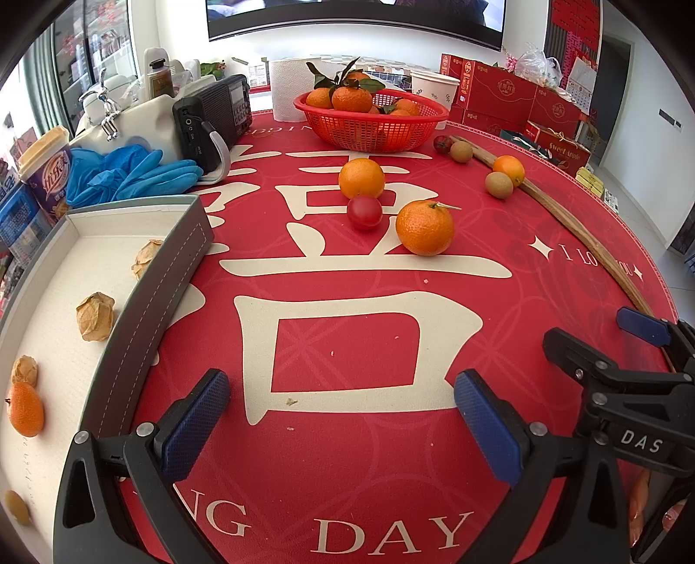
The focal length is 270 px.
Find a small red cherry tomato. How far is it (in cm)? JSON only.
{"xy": [364, 211], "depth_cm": 15.8}
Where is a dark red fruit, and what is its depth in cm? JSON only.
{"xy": [442, 143], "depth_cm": 24.1}
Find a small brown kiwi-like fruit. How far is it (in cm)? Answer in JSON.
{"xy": [498, 185], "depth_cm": 19.0}
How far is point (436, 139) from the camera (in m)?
0.245
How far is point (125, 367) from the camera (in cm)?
9.1
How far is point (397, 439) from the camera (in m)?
0.098
